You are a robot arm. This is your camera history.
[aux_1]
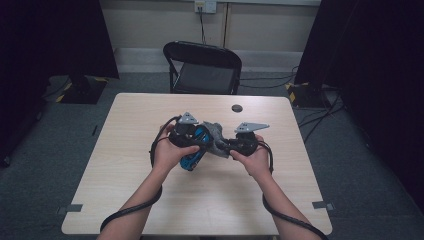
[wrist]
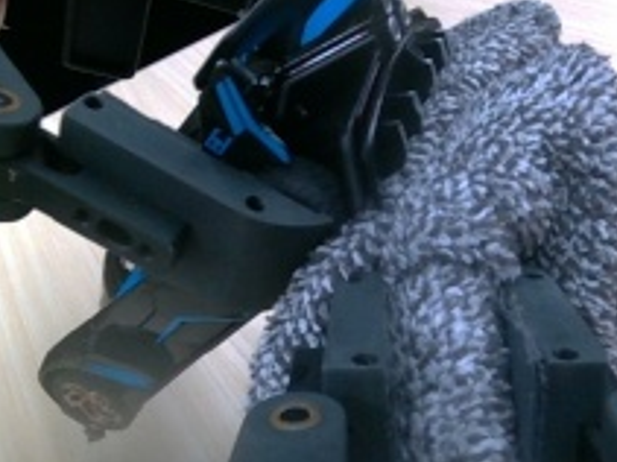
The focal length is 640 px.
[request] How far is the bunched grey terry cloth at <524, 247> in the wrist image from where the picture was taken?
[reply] 9 cm
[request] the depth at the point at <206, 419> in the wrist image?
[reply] 25 cm
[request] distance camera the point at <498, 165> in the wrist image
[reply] 9 cm
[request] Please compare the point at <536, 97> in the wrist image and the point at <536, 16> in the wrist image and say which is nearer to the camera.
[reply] the point at <536, 97> in the wrist image
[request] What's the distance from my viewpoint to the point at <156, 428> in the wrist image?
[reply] 25 cm
